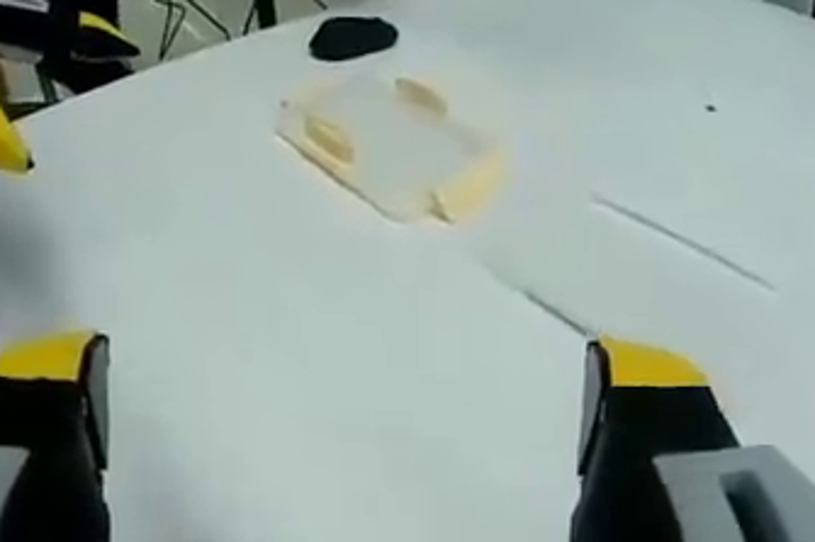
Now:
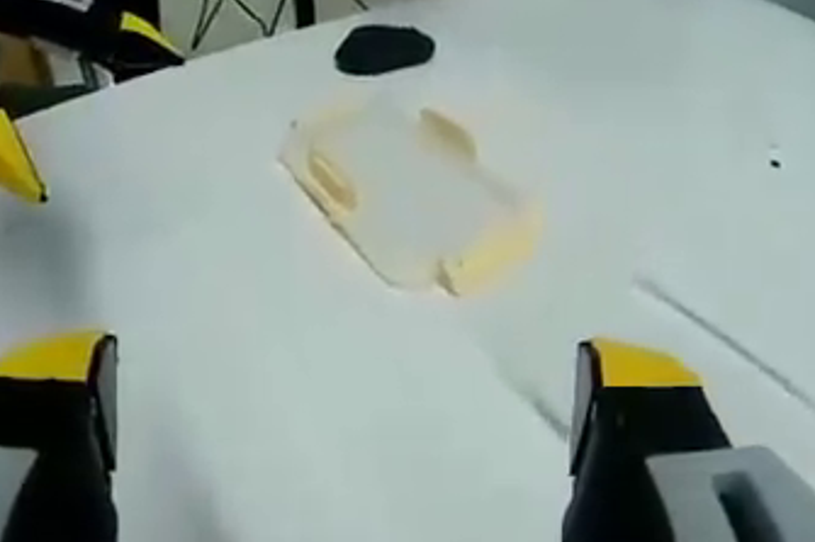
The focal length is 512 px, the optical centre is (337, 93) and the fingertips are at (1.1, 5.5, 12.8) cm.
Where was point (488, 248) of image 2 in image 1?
[467, 184]
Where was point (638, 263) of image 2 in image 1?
[599, 189]
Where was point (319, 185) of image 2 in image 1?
[319, 147]
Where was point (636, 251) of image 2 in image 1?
[597, 178]
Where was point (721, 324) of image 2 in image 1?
[675, 227]
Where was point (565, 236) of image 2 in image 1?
[533, 172]
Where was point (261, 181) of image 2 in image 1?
[258, 151]
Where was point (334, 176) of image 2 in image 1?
[334, 136]
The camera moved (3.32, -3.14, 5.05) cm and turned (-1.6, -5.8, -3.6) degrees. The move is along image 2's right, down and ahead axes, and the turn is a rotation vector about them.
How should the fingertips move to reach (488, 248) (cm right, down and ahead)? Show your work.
Same point in image 1: (467, 184)
Lens distortion: too large to triangulate
Estimated depth ~ 28.5 cm
Right of the camera ~ 9.0 cm
Down from the camera ~ 9.2 cm
Offset = (right, down, depth) - fingertips = (9.0, 9.2, 28.5) - (1.1, 5.5, 12.8) = (7.9, 3.7, 15.7) cm
Would closing now pinch that exact spot? no
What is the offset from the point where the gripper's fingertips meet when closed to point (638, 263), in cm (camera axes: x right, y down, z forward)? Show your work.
Same point in image 1: (599, 189)
Lens distortion: too large to triangulate
Estimated depth ~ 25.8 cm
Right of the camera ~ 18.1 cm
Down from the camera ~ 10.3 cm
Offset = (right, down, depth) - fingertips = (18.1, 10.3, 25.8) - (1.1, 5.5, 12.8) = (17.0, 4.8, 13.0) cm
Would closing now pinch that exact spot? no
